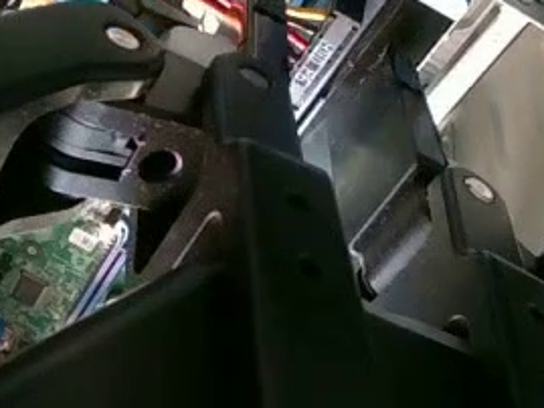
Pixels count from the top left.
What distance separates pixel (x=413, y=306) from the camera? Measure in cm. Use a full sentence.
The z-distance from the camera to pixel (x=413, y=306) is 11 cm.

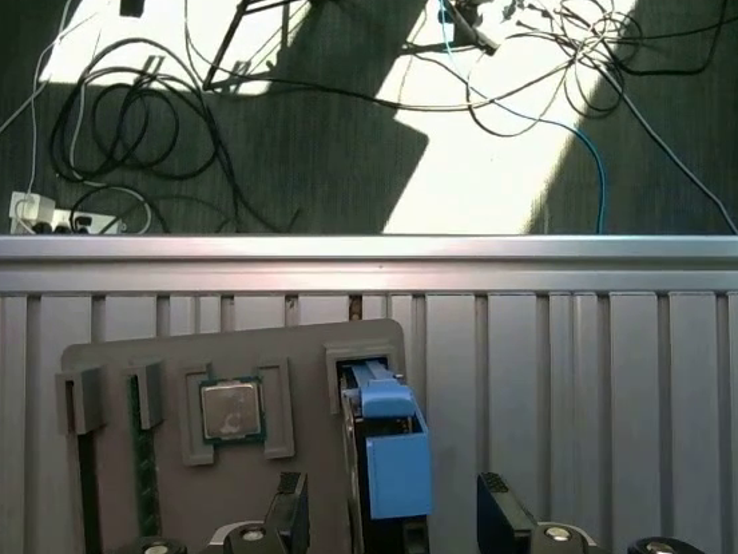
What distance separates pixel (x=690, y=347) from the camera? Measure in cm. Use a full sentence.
The z-distance from the camera to pixel (x=690, y=347) is 34 cm.

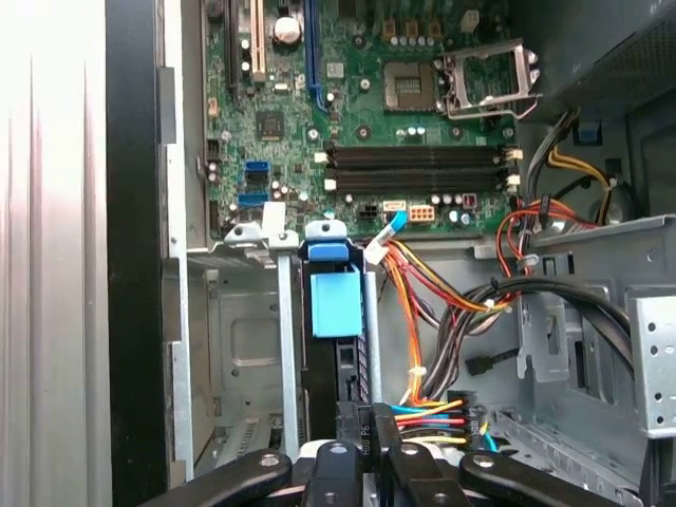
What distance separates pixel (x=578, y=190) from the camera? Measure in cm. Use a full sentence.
The z-distance from the camera to pixel (x=578, y=190) is 35 cm.

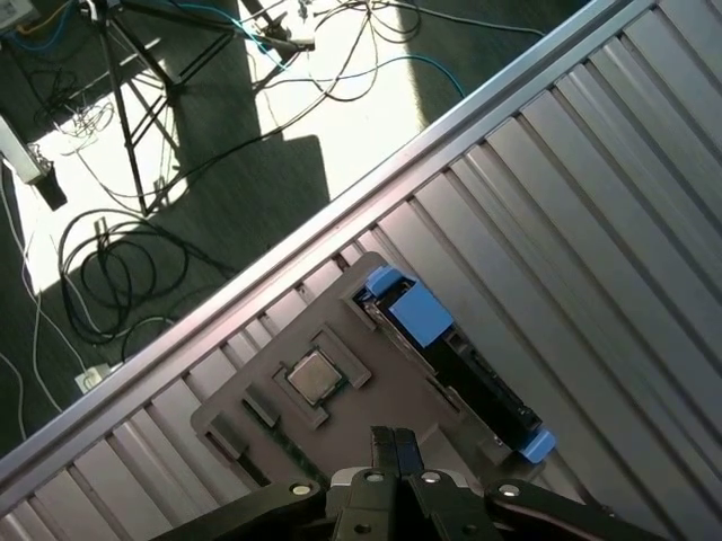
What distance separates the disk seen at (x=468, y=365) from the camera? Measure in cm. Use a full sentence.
The z-distance from the camera to the disk seen at (x=468, y=365) is 22 cm.

